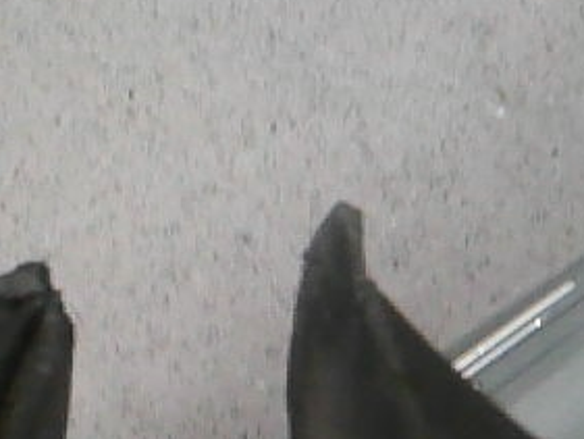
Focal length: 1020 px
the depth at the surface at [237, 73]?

That's 0.435 metres.

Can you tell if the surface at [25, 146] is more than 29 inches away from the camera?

no

